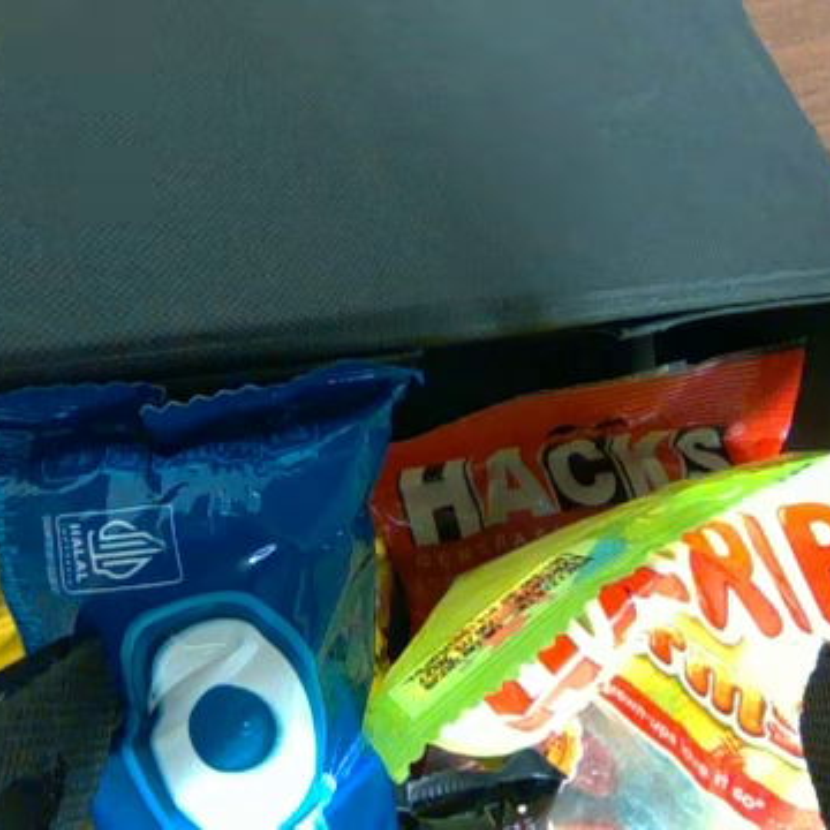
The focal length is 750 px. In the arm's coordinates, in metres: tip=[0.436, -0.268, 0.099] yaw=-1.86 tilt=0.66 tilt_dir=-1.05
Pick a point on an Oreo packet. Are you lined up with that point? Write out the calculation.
Oreo packet: pixel (208, 623)
Where the gripper would land if lowered vertically: (407, 655)
Error right in the image ≈ -0.028 m
Error up in the image ≈ 0.009 m
Image right, in the arm's axes = (cos(yaw), sin(yaw)) = (cos(-1.86), sin(-1.86)) = (-0.285, -0.958)
Image up, in the arm's axes = (-sin(yaw), cos(yaw)) = (0.958, -0.285)
Move = error right × image right + error up × image up = -0.028 × (-0.285, -0.958) + 0.009 × (0.958, -0.285) = (0.017, 0.024) m
New position = tip + move = (0.436, -0.268) + (0.017, 0.024) = (0.453, -0.244) m
Distance to move = √(0.017² + 0.024²) = 0.029 m
Lined up (within 0.02 m)? 0.029 ≥ 0.02, so no
